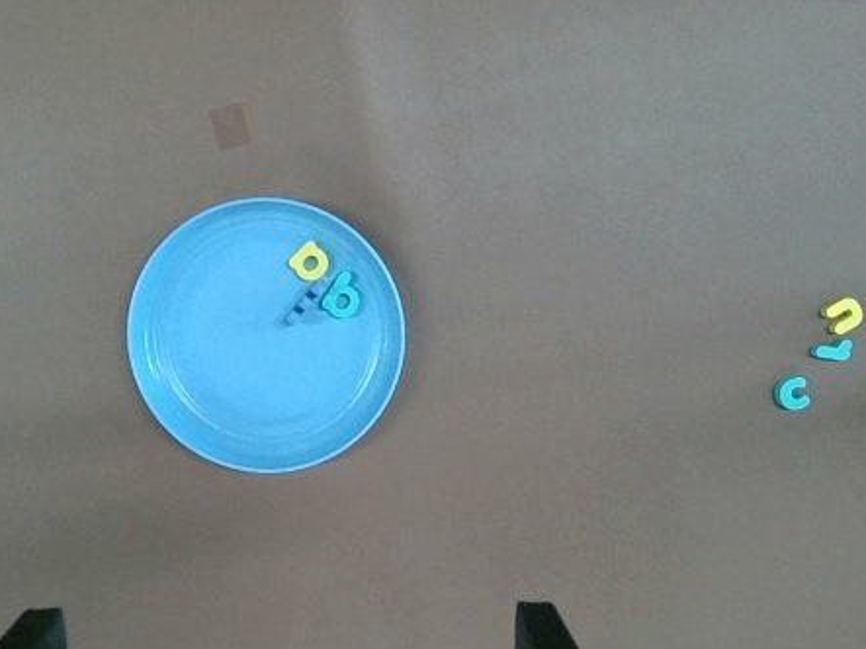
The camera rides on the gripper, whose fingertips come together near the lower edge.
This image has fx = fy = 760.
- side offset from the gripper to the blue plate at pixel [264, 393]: left by 4.8 centimeters
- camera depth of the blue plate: 56.4 centimeters
